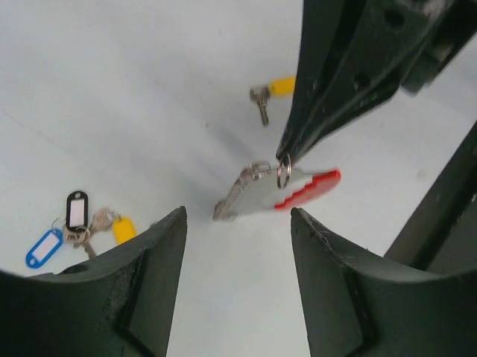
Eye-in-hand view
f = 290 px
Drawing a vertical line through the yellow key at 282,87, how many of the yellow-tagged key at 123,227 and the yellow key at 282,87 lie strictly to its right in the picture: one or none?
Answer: None
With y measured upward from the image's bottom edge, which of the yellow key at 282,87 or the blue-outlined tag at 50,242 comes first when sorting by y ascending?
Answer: The blue-outlined tag
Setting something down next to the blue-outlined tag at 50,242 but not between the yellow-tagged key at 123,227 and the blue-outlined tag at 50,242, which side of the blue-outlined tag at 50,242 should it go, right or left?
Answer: Left
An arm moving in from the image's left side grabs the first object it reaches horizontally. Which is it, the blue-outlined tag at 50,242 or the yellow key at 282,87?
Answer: The blue-outlined tag
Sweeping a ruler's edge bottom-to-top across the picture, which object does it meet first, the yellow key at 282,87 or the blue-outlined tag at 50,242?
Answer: The blue-outlined tag
